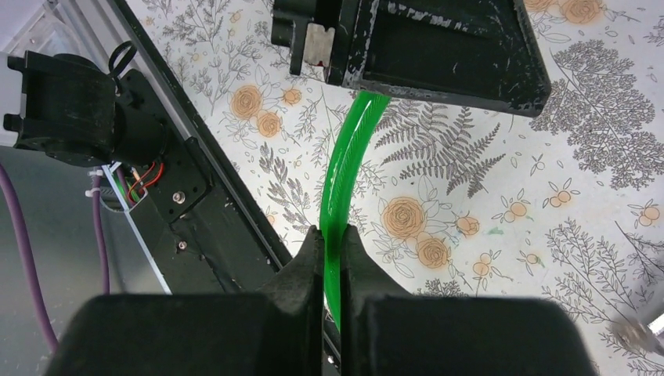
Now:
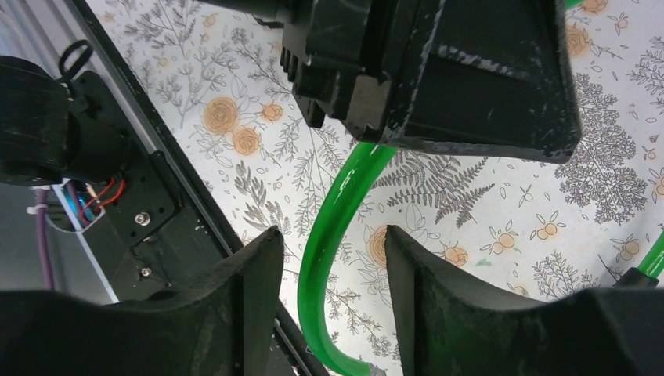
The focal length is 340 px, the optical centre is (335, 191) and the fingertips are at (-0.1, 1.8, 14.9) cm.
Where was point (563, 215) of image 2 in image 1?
[577, 182]
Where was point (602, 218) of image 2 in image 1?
[619, 184]
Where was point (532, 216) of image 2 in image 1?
[545, 184]
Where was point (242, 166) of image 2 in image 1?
[265, 147]
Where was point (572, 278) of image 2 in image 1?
[587, 245]
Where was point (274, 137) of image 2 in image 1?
[294, 119]
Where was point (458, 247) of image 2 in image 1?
[469, 217]
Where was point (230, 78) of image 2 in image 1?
[254, 68]
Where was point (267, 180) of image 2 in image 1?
[288, 159]
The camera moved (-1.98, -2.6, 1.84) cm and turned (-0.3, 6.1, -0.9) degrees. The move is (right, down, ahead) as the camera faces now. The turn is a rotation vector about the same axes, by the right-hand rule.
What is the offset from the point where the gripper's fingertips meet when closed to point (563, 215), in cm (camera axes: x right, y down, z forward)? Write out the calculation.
Match in image 1: (577, 182)
Lens distortion: small
Corrected for the turn = (577, 182) rotated by (0.3, -6.1, 0.9) degrees = (526, 184)
Disparity in x = 526 − 563 = -37 px
Pixels from centre = 526 − 335 = 191 px
Depth = (focal length × move right − pixels from centre × move ahead) / disparity = (340 × (-1.98) − 191 × 1.84) / (-37) = (-673.2 − 351.44) / (-37) = -1024.64 / (-37) = 27.7 cm
Right of the camera ≈ 18.9 cm
Down from the camera ≈ 1.9 cm
Offset = (right, down, depth) − fingertips = (18.9, 1.9, 27.7) − (-0.1, 1.8, 14.9) = (19.0, 0.1, 12.8) cm
Would closing now pinch that exact spot? no
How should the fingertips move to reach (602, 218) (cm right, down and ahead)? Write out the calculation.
Match in image 1: (619, 184)
Lens distortion: small
Corrected for the turn = (619, 184) rotated by (0.3, -6.1, 0.9) degrees = (562, 187)
Disparity in x = 562 − 602 = -40 px
Pixels from centre = 562 − 335 = 227 px
Depth = (focal length × move right − pixels from centre × move ahead) / disparity = (340 × (-1.98) − 227 × 1.84) / (-40) = (-673.2 − 417.68) / (-40) = -1090.88 / (-40) = 27.3 cm
Right of the camera ≈ 21.8 cm
Down from the camera ≈ 2.1 cm
Offset = (right, down, depth) − fingertips = (21.8, 2.1, 27.3) − (-0.1, 1.8, 14.9) = (21.9, 0.3, 12.4) cm
Would closing now pinch that exact spot? no
